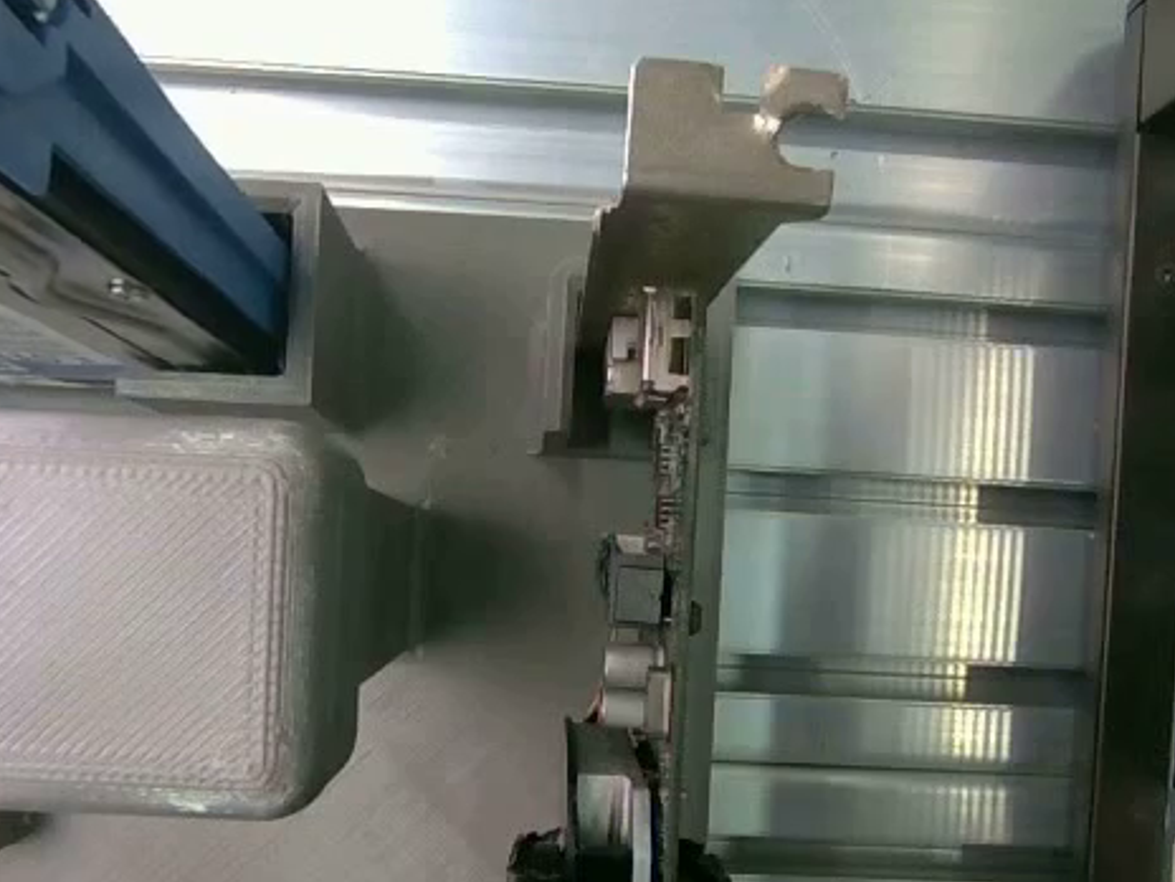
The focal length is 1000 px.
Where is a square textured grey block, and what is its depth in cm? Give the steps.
Location: (148, 599)
Endpoints: (142, 810), (157, 418)
Size in pixels = √((157 − 142)² + (810 − 418)²) = 392 px
Actual size ≈ 2.7 cm
Depth = focal length × actual size / size in pixels = 1000 × 2.7 / 392 = 6.9 cm
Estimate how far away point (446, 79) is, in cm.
21.4
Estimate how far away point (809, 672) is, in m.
0.217
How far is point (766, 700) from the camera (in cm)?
21.7
